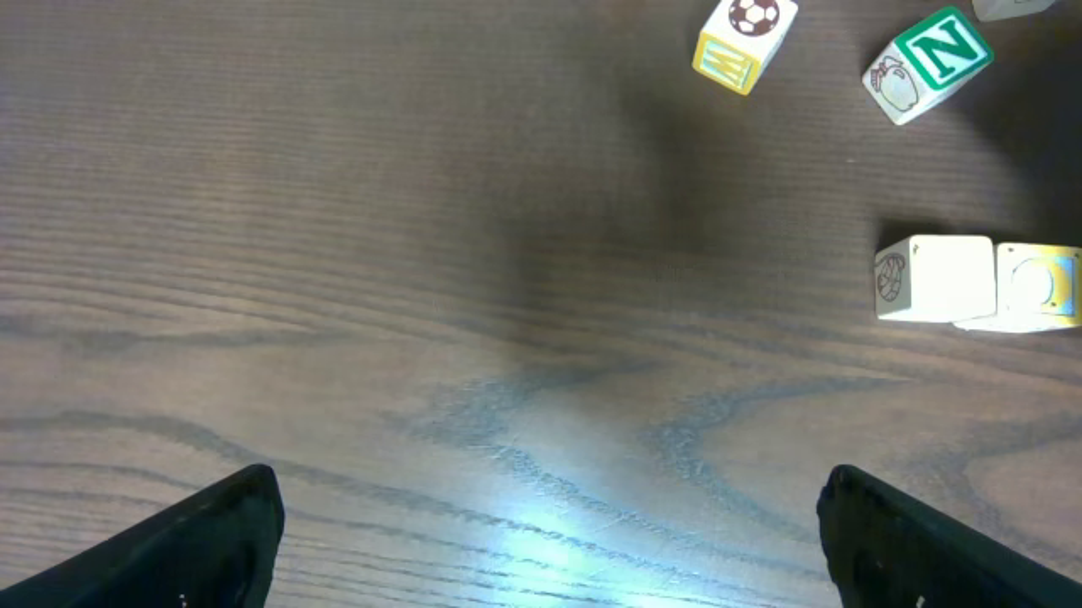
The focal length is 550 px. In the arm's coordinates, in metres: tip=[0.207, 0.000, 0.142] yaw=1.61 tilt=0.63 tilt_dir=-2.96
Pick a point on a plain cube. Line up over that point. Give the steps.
Plain cube: at (934, 269)
Spot straight below the gripper: (576, 437)
Error right in the picture ~ 0.138 m
Error up in the picture ~ 0.068 m
Picture right, in the arm's axes = (cos(yaw), sin(yaw)) = (cos(1.61), sin(1.61)) = (-0.039, 0.999)
Picture up, in the arm's axes = (-sin(yaw), cos(yaw)) = (-0.999, -0.039)
Move = error right * picture right + error up * picture up = 0.138 * (-0.039, 0.999) + 0.068 * (-0.999, -0.039) = (-0.073, 0.135) m
New position = tip + move = (0.207, 0.000) + (-0.073, 0.135) = (0.134, 0.135) m
Distance to move = sqrt((-0.073)**2 + 0.135**2) = 0.153 m
Already lined up (within 0.02 m)? 0.153 >= 0.02, so no
